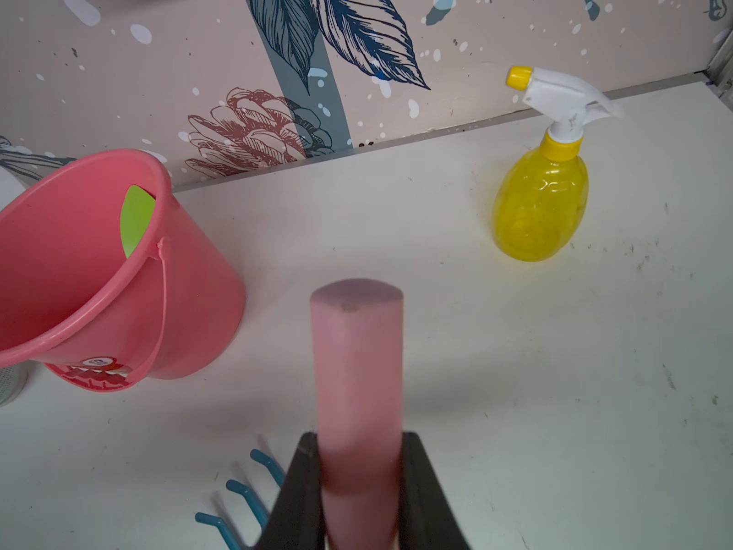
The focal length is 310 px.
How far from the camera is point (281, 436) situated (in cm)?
33.2

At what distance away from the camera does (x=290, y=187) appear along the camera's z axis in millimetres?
506

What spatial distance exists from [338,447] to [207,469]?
13.37 inches

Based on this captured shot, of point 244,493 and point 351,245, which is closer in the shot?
point 244,493

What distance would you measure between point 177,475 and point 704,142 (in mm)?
735

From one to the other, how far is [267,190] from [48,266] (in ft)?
0.928

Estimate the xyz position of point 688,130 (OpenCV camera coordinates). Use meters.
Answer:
(0.429, -0.179, 0.405)

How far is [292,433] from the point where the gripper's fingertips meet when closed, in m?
0.271

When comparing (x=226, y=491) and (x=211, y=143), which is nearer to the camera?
(x=226, y=491)

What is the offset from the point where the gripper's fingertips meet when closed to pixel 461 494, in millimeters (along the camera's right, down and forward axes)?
(85, 134, 183)

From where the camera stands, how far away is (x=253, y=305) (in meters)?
0.416

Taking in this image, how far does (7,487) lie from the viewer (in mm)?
367

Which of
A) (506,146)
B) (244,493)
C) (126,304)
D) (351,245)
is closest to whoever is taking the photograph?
(126,304)

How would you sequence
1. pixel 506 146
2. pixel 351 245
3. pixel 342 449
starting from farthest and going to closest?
pixel 506 146, pixel 351 245, pixel 342 449

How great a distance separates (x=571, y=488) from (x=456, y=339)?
150 mm

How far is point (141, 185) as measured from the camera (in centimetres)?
34.4

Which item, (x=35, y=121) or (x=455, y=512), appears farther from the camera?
(x=35, y=121)

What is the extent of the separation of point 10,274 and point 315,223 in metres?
0.329

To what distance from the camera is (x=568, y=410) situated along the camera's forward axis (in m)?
0.292

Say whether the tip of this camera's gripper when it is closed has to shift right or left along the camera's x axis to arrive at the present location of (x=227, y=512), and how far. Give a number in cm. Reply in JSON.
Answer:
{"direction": "left", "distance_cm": 14.0}

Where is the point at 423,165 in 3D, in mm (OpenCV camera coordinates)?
(88, -157, 471)

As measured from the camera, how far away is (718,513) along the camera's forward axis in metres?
0.242

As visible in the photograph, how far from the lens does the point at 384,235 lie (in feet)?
1.396

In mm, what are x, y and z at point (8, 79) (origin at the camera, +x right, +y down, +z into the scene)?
(-518, -263, 445)

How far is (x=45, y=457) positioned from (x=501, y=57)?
2.581 feet

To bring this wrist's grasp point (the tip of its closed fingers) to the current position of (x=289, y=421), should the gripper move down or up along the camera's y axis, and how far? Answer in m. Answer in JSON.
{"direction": "down", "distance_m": 0.099}

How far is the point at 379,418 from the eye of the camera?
7.7 cm
